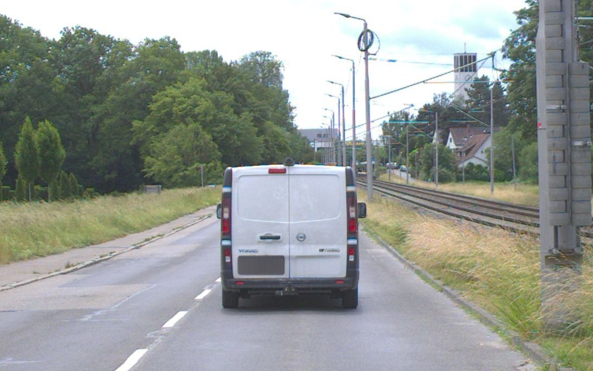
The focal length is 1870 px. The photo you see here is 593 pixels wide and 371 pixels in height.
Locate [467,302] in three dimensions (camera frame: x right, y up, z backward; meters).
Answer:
(2.51, -1.70, -27.35)

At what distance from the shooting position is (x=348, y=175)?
948 inches

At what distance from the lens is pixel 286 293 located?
23.9 meters

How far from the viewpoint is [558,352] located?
17.5 metres

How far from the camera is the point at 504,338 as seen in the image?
2064 cm

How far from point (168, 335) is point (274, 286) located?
108 inches

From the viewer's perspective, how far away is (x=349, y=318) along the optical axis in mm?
24537

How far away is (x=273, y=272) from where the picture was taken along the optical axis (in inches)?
945

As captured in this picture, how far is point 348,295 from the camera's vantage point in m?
24.0

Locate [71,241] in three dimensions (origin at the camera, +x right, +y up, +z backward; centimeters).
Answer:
(-636, -156, -5303)

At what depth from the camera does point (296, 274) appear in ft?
78.1

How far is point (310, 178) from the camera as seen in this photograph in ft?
78.8

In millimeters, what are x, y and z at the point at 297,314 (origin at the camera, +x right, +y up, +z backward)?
(8, -1715, -24976)
